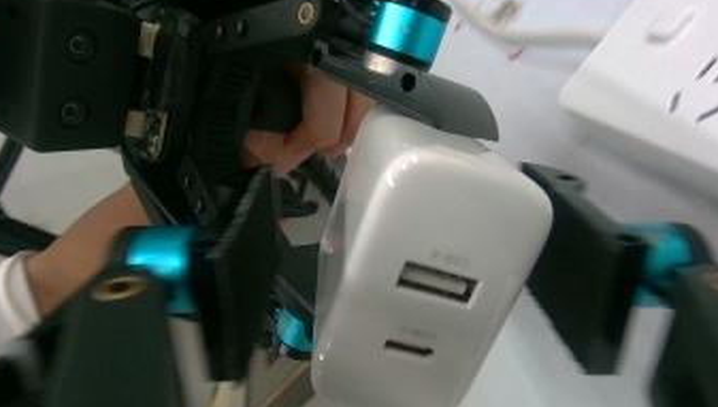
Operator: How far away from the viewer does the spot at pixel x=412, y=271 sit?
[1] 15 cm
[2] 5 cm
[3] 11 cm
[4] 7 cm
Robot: 4
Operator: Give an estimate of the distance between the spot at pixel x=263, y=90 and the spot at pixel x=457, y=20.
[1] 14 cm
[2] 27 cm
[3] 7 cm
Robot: 2
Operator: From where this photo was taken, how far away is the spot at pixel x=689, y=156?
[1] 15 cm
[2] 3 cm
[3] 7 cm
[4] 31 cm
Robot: 1
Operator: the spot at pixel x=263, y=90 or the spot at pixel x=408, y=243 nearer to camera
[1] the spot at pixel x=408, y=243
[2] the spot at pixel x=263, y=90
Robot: 1
